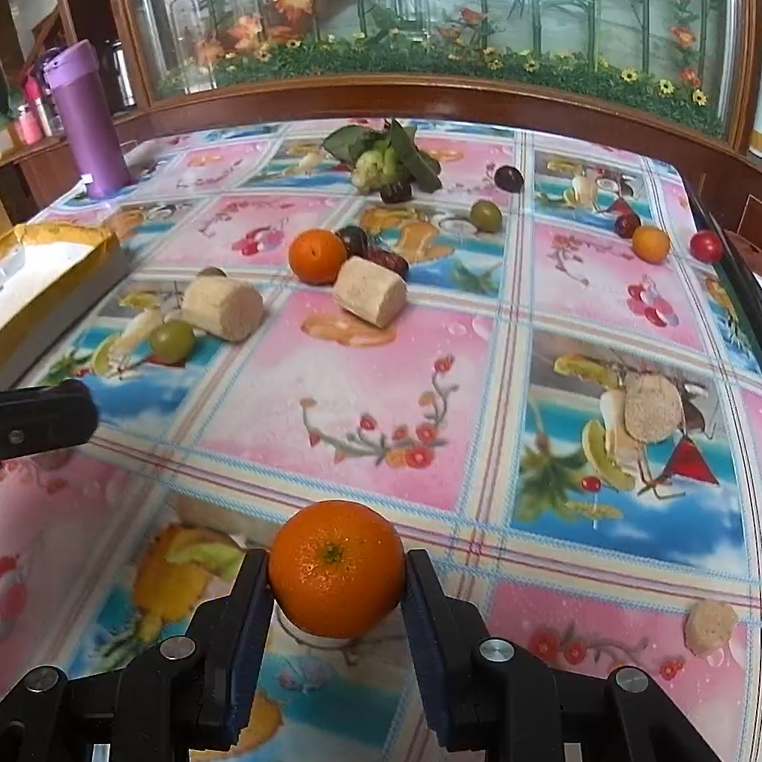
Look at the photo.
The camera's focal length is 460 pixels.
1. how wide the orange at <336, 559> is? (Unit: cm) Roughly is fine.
3 centimeters or so.
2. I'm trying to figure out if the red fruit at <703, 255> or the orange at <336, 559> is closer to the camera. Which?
The orange is closest.
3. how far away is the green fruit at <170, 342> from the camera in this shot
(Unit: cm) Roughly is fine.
The depth is 24 centimeters.
